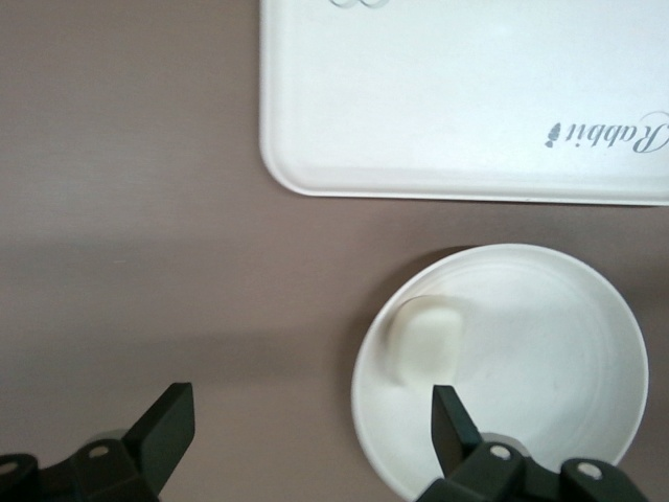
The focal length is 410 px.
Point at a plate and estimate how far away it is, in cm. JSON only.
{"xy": [543, 346], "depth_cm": 28.9}
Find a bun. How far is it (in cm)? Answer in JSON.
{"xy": [429, 338], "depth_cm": 28.5}
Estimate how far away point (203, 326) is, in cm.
28.6
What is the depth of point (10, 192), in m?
0.27
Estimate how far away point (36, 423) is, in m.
0.29
